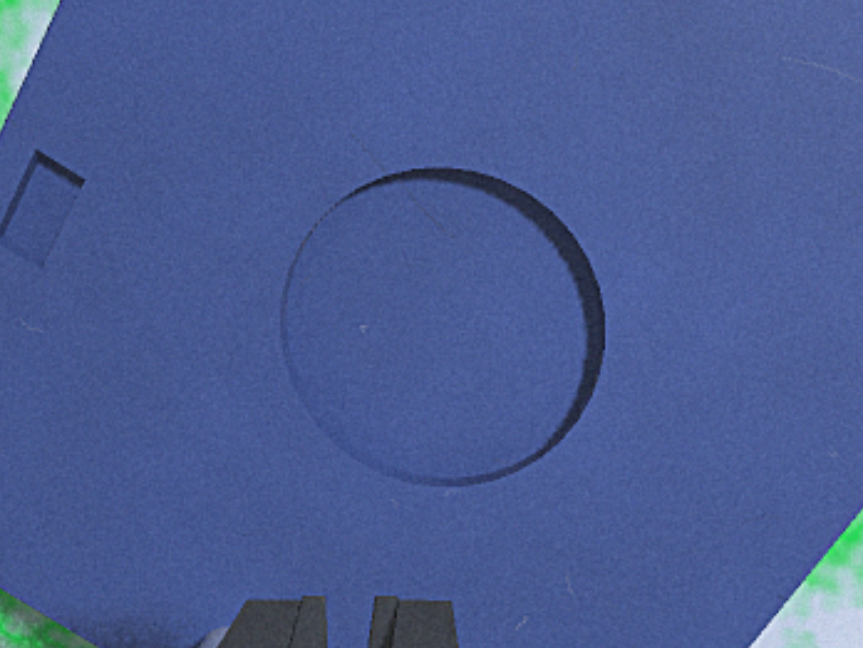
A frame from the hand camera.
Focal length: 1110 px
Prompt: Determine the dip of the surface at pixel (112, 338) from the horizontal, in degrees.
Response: 0

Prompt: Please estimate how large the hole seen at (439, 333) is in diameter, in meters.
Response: 0.053

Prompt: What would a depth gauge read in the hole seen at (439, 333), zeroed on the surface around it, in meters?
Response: 0.004

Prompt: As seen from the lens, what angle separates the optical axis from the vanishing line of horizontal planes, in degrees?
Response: 75

